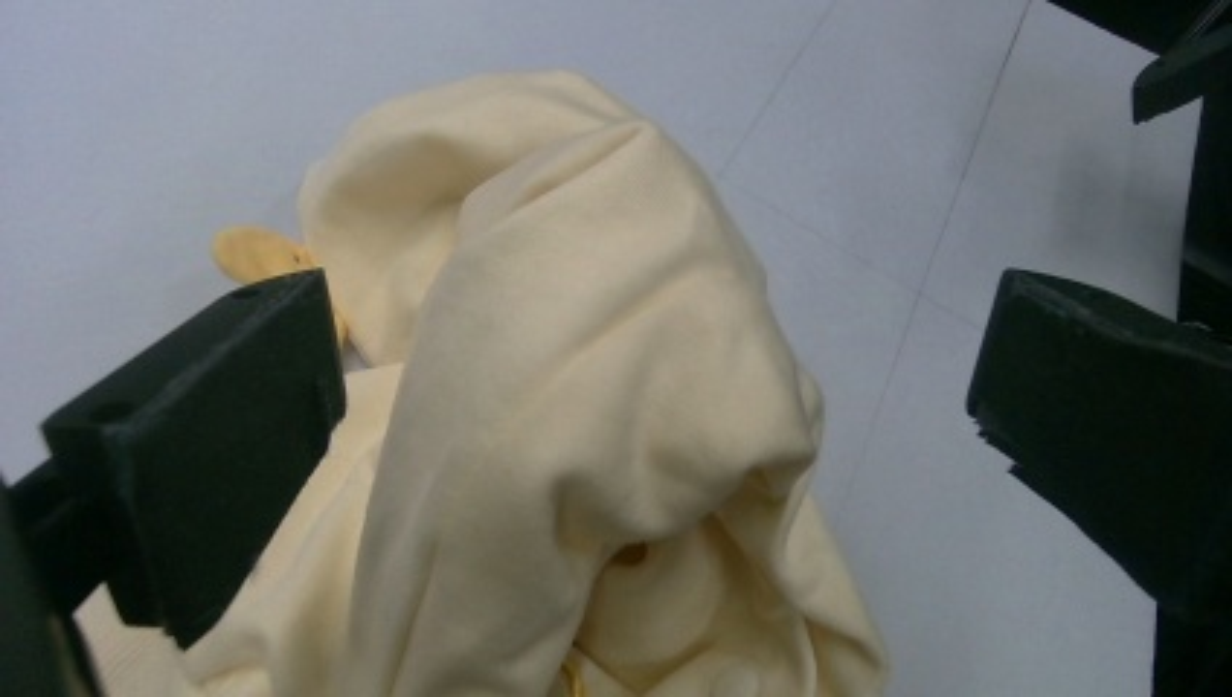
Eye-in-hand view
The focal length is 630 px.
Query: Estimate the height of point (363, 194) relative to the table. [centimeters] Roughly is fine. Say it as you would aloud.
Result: Three centimetres
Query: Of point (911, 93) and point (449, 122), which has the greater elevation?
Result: Point (449, 122)
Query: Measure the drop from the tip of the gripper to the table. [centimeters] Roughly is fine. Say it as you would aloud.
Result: Nine centimetres
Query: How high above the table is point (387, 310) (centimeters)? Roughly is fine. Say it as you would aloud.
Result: Two centimetres
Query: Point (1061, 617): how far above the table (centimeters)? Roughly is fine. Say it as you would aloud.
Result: Zero centimetres
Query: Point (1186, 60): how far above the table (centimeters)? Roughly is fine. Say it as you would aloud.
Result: Seven centimetres
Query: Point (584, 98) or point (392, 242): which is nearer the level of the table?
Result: Point (392, 242)
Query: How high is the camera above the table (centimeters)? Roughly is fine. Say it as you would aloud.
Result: Nineteen centimetres
